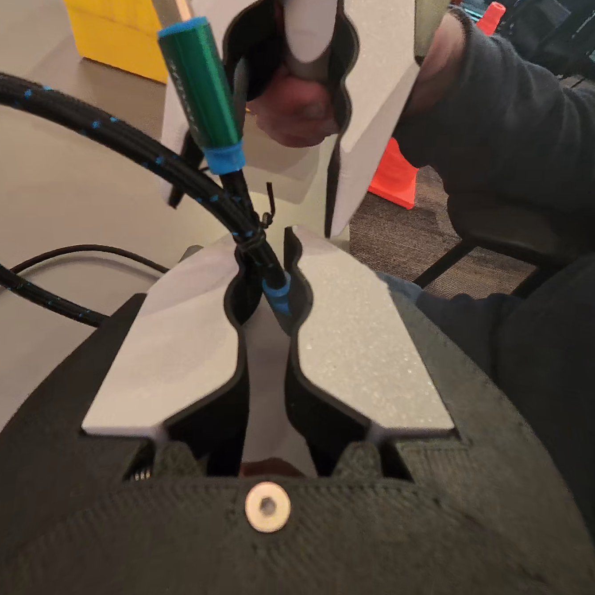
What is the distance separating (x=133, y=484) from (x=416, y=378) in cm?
5.3

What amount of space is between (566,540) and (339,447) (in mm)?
34

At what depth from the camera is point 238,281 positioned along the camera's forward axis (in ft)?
0.321

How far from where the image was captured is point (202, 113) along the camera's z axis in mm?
74

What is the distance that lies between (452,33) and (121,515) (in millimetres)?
287

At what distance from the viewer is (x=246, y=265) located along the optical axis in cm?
11.3

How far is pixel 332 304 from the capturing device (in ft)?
0.299

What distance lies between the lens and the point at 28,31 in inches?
13.31

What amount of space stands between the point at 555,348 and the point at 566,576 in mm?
248

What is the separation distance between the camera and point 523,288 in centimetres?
41.2

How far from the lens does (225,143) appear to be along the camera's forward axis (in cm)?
7.9

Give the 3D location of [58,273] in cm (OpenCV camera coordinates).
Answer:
(-16.9, -1.8, 23.7)

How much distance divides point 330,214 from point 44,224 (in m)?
0.246

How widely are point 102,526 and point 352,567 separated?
0.107 feet

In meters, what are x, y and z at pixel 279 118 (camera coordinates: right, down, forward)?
(-0.010, -0.096, 0.179)

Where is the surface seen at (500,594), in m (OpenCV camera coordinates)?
(0.023, 0.034, 0.048)

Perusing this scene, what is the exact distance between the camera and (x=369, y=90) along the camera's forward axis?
0.110 meters

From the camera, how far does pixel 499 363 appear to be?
28.2 cm
